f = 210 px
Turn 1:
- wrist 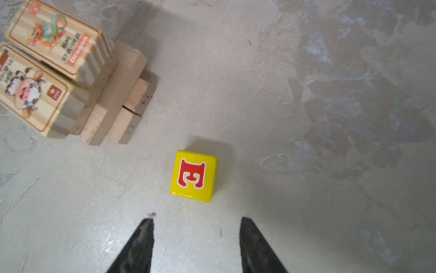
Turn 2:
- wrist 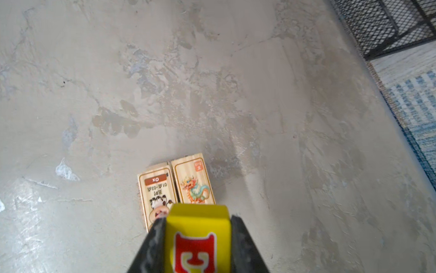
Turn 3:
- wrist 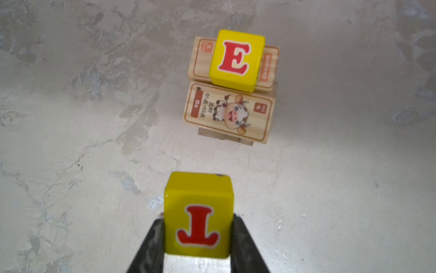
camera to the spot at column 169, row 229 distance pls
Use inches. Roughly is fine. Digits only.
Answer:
4
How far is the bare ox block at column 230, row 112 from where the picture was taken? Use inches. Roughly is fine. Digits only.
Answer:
6
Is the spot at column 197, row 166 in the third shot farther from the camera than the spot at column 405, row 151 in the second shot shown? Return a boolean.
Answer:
False
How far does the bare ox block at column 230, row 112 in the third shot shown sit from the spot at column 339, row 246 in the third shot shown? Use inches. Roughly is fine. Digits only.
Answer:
6
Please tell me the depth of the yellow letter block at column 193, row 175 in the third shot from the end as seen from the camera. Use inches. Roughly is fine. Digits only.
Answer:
6
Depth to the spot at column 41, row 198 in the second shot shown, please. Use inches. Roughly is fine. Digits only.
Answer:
9
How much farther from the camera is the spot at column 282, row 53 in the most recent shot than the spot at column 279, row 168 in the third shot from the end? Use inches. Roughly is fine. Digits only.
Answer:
2
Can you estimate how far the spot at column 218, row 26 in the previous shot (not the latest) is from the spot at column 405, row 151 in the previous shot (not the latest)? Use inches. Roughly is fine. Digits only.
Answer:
13
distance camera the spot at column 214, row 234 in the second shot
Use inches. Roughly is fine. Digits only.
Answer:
4
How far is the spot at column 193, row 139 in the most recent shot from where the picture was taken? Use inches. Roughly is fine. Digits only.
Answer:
9
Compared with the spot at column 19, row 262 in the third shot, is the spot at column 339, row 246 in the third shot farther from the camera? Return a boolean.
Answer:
False
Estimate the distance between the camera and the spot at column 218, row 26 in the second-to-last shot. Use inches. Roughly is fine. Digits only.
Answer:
12
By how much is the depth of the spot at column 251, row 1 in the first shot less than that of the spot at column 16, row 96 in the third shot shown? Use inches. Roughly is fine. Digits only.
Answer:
3
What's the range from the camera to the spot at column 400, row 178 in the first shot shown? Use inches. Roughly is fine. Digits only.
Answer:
6
